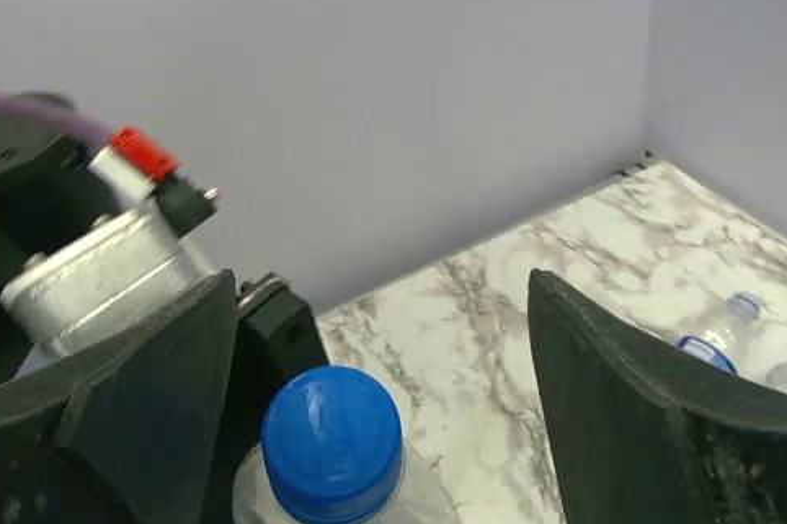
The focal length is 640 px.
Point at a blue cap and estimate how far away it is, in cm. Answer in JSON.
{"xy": [332, 436], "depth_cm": 13.5}
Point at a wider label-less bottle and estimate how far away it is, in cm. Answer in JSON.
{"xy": [340, 508], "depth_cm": 13.1}
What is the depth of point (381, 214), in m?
0.817
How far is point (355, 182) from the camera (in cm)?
77.3
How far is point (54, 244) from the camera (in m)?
0.232
